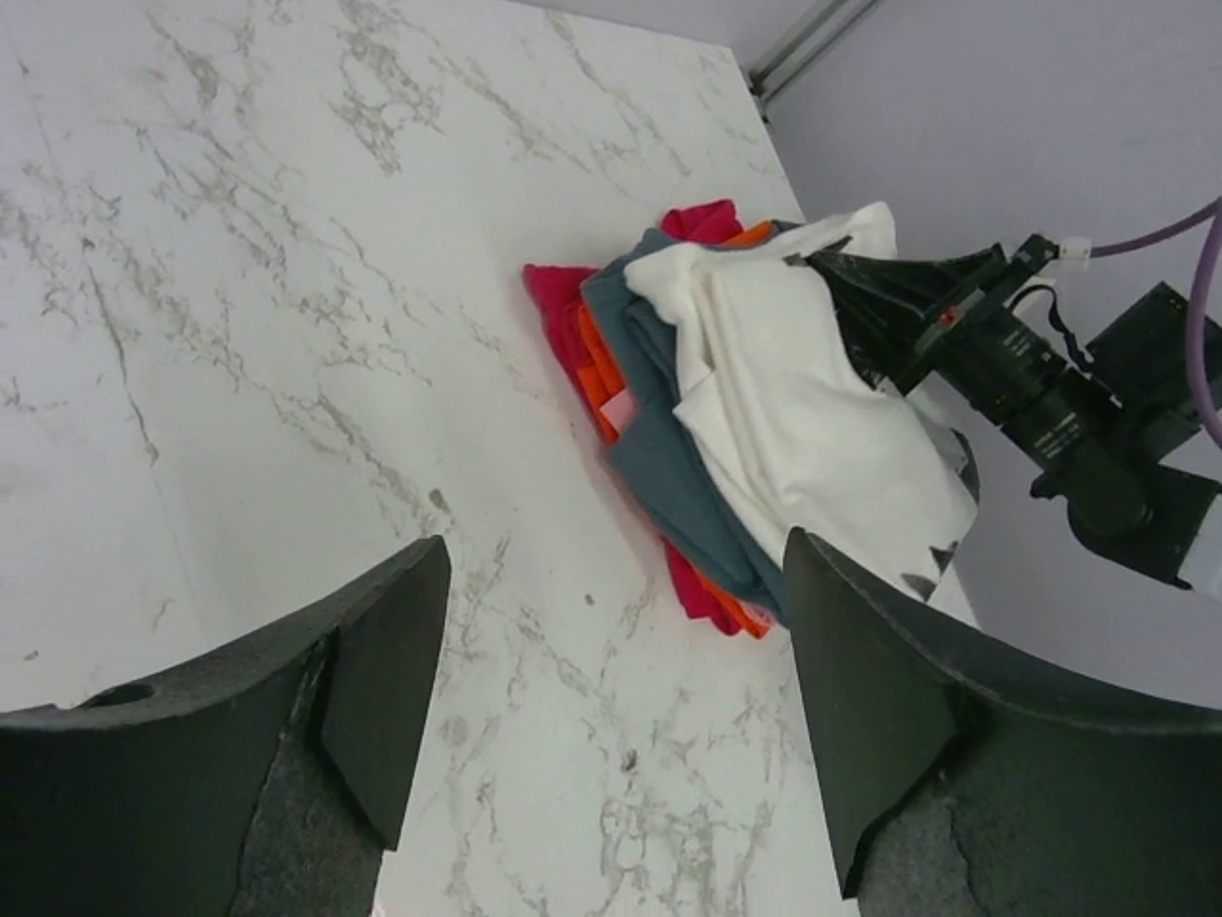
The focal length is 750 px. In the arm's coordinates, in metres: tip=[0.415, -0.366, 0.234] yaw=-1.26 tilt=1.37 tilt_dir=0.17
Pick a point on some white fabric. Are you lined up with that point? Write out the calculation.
White fabric: at (804, 447)
Going straight down, the gripper lands at: (325, 693)
Offset right in the image ≈ 0.191 m
Offset up in the image ≈ 0.124 m
Image right, in the arm's axes = (cos(yaw), sin(yaw)) = (cos(-1.26), sin(-1.26)) = (0.306, -0.952)
Image up, in the arm's axes = (-sin(yaw), cos(yaw)) = (0.952, 0.306)
Move = offset right · image right + offset up · image up = 0.191 · (0.306, -0.952) + 0.124 · (0.952, 0.306) = (0.176, -0.144) m
Goal = tip + move = (0.415, -0.366) + (0.176, -0.144) = (0.591, -0.510) m
Distance to move = √(0.176² + (-0.144)²) = 0.227 m
Lined up (within 0.02 m)? 0.227 ≥ 0.02, so no
